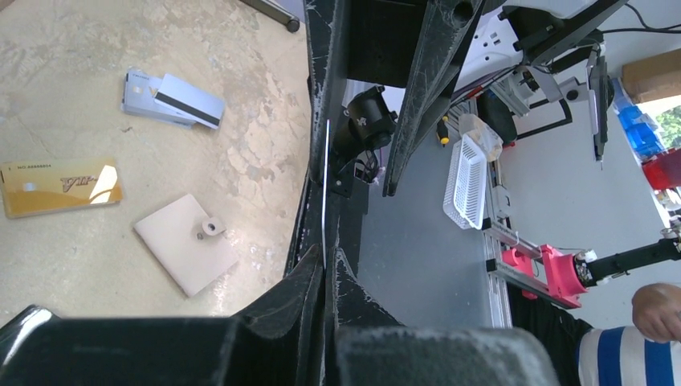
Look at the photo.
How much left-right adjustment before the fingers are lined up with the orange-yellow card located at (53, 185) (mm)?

291 millimetres to the left

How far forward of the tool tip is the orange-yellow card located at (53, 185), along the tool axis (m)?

0.161 metres

